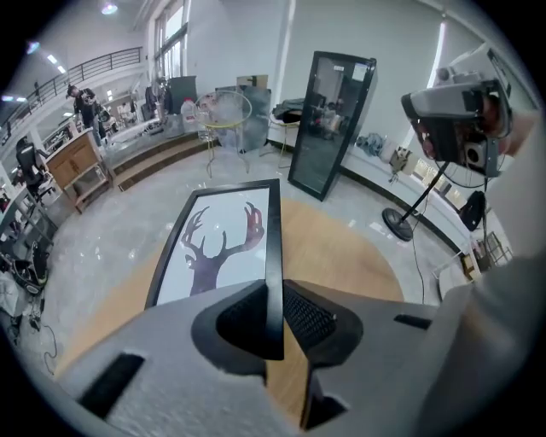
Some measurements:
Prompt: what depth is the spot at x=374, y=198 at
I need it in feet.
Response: Roughly 4.3 ft.

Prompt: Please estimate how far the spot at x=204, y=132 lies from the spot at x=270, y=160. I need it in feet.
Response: It comes to 3.5 ft.

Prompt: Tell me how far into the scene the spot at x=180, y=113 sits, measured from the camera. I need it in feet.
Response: About 5.0 ft.

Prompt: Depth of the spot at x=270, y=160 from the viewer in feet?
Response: Roughly 5.1 ft from the viewpoint.

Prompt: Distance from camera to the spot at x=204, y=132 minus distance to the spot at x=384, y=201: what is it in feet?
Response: Approximately 0.8 ft.

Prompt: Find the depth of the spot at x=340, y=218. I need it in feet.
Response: Around 3.3 ft.

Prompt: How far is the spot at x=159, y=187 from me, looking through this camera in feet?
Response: Looks like 3.3 ft.

